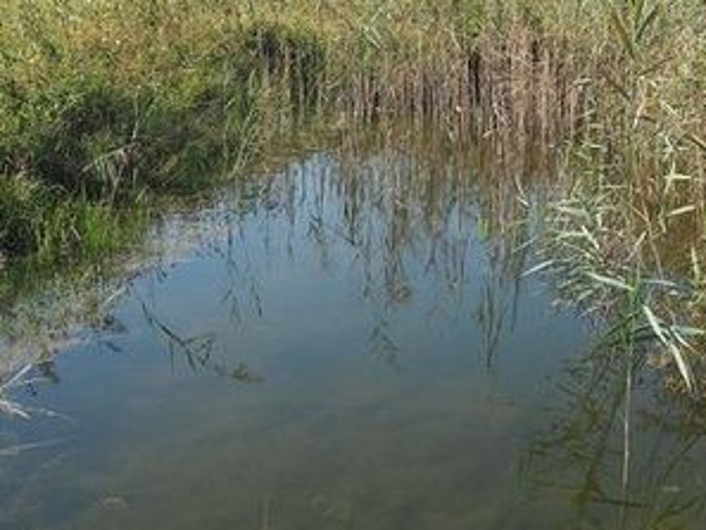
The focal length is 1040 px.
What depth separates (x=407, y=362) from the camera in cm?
571

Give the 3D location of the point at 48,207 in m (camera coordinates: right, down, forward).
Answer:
(-2.13, -0.39, 7.39)

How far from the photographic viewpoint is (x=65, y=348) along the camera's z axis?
19.3 ft

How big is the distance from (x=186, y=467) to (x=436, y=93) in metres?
6.64

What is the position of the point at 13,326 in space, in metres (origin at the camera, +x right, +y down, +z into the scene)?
(-1.97, 0.36, 6.07)

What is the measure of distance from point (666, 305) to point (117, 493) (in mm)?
3149

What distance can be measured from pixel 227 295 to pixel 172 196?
2.07 metres

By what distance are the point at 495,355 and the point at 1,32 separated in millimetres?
6119

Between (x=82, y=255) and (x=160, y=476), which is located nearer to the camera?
(x=160, y=476)

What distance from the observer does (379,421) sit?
16.4 ft

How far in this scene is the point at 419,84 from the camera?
10.5m

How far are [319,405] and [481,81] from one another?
5848 millimetres

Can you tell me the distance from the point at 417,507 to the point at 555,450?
0.86 m

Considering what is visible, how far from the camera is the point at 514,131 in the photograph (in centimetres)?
995

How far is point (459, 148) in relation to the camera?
10.0 metres

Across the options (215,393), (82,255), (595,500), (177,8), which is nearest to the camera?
(595,500)

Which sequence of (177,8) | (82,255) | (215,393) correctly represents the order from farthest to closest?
1. (177,8)
2. (82,255)
3. (215,393)

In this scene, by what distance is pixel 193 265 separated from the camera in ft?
24.3

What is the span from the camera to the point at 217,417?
5.10m

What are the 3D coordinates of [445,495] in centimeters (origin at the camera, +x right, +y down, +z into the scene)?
(40, 98, 437)

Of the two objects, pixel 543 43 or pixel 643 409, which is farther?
pixel 543 43

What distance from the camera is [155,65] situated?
33.0 ft

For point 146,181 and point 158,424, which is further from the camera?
point 146,181
